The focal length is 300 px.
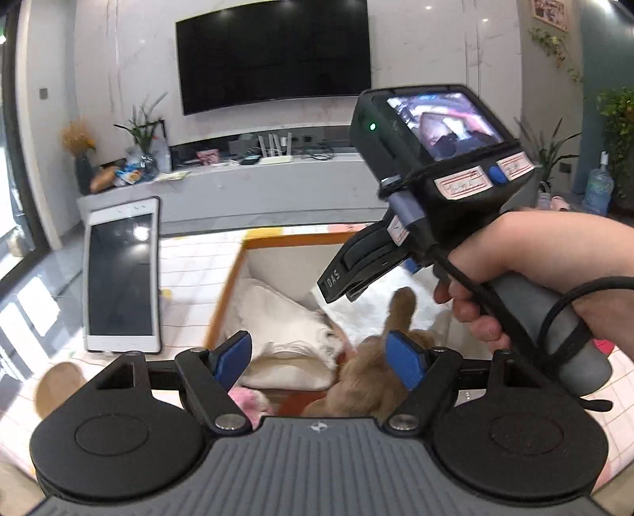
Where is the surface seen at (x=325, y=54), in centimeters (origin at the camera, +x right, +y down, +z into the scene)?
(5.0, -120.8, 139.5)

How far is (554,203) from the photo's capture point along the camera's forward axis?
1.275 m

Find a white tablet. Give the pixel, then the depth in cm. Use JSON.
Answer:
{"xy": [121, 278], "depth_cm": 33.3}

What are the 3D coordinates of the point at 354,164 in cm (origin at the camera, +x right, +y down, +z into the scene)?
(21.1, -57.4, 161.0)

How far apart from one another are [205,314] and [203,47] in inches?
68.91

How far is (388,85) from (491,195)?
1.829 meters

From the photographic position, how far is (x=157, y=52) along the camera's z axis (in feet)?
4.524

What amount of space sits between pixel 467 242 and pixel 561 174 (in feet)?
8.650

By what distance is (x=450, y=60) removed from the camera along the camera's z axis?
142.9cm

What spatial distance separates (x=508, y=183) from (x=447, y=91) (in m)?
0.081

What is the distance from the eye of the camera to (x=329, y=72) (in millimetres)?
1454

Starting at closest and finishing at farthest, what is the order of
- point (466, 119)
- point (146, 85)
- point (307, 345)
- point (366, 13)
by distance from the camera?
point (466, 119) → point (307, 345) → point (366, 13) → point (146, 85)

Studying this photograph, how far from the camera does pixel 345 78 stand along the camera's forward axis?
147.5cm

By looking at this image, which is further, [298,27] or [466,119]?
[298,27]

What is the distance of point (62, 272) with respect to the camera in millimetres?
1365

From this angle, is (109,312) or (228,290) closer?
(228,290)

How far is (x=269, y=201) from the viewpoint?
1.733 metres

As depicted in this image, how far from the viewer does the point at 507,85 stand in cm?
146.0

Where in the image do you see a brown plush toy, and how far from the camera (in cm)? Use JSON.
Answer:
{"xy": [369, 381], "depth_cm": 15.6}
